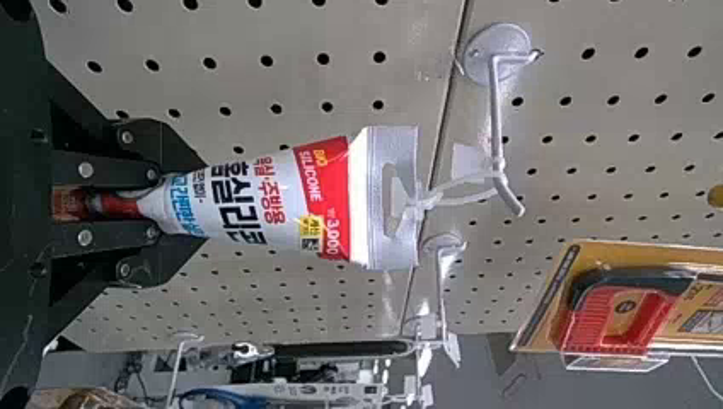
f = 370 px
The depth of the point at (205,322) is 419 mm.
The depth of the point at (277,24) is 179 mm.
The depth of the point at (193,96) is 204 mm.
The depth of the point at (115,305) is 376 mm.
